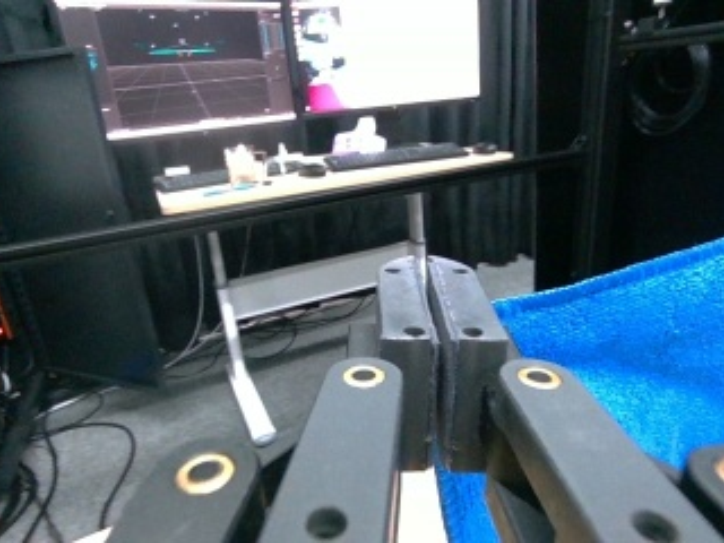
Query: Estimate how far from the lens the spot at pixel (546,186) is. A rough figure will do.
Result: About 1.4 m.
